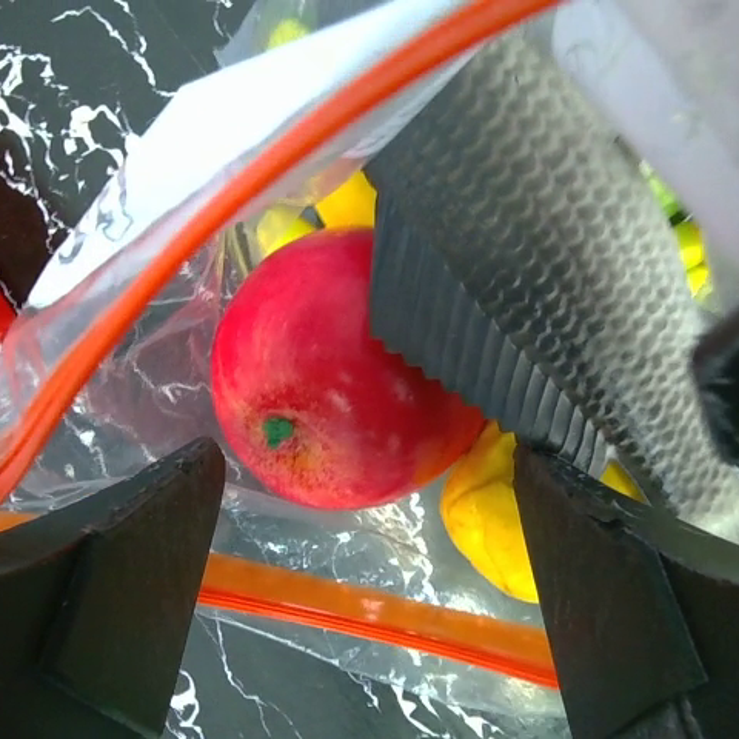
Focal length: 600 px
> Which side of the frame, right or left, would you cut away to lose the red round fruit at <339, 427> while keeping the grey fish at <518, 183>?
Left
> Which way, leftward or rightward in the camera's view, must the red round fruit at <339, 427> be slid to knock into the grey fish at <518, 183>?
Rightward
